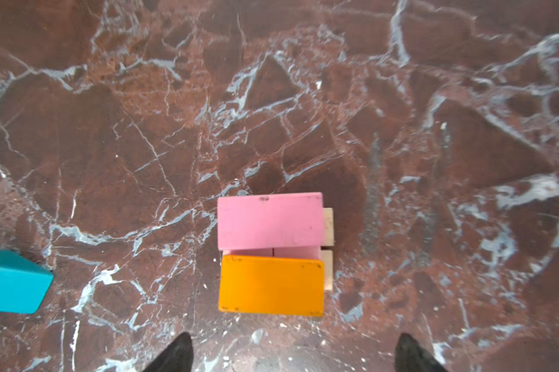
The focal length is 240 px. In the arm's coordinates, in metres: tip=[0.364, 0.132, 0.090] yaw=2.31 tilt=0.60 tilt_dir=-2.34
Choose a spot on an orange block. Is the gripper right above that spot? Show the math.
Orange block: pixel (271, 285)
Where the gripper would land: (292, 314)
Error right in the image ~ -0.012 m
Error up in the image ~ 0.015 m
Image right, in the arm's axes = (cos(yaw), sin(yaw)) = (cos(2.31), sin(2.31)) = (-0.674, 0.739)
Image up, in the arm's axes = (-sin(yaw), cos(yaw)) = (-0.739, -0.674)
Move = error right * image right + error up * image up = -0.012 * (-0.674, 0.739) + 0.015 * (-0.739, -0.674) = (-0.003, -0.019) m
Target = tip + move = (0.364, 0.132) + (-0.003, -0.019) = (0.361, 0.113) m
Distance to move = sqrt((-0.003)**2 + (-0.019)**2) = 0.019 m
Lined up (within 0.02 m)? 0.019 < 0.02, so yes
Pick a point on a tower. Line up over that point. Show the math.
Tower: pixel (271, 253)
Where the gripper would land: (292, 314)
Error right in the image ~ -0.013 m
Error up in the image ~ 0.030 m
Image right, in the arm's axes = (cos(yaw), sin(yaw)) = (cos(2.31), sin(2.31)) = (-0.674, 0.739)
Image up, in the arm's axes = (-sin(yaw), cos(yaw)) = (-0.739, -0.674)
Move = error right * image right + error up * image up = -0.013 * (-0.674, 0.739) + 0.030 * (-0.739, -0.674) = (-0.013, -0.030) m
Target = tip + move = (0.364, 0.132) + (-0.013, -0.030) = (0.351, 0.102) m
Distance to move = sqrt((-0.013)**2 + (-0.030)**2) = 0.033 m
Lined up before moving (within 0.02 m)? 0.033 >= 0.02, so no
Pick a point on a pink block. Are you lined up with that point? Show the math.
Pink block: pixel (271, 219)
Where the gripper would land: (292, 314)
Error right in the image ~ -0.012 m
Error up in the image ~ 0.049 m
Image right, in the arm's axes = (cos(yaw), sin(yaw)) = (cos(2.31), sin(2.31)) = (-0.674, 0.739)
Image up, in the arm's axes = (-sin(yaw), cos(yaw)) = (-0.739, -0.674)
Move = error right * image right + error up * image up = -0.012 * (-0.674, 0.739) + 0.049 * (-0.739, -0.674) = (-0.028, -0.042) m
Target = tip + move = (0.364, 0.132) + (-0.028, -0.042) = (0.336, 0.090) m
Distance to move = sqrt((-0.028)**2 + (-0.042)**2) = 0.050 m
Lined up (within 0.02 m)? 0.050 >= 0.02, so no
